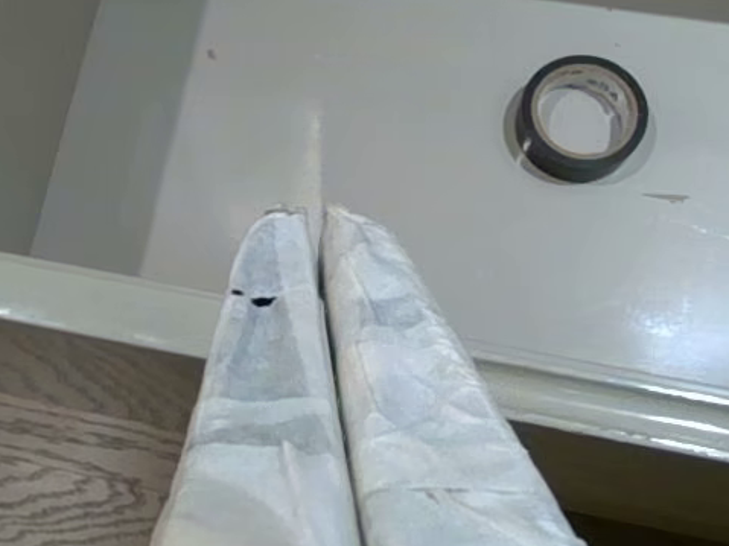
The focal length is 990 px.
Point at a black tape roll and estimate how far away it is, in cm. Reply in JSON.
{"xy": [598, 78], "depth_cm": 51.8}
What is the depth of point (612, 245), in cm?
50.3
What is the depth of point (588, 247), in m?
0.504
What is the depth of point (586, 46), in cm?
53.4
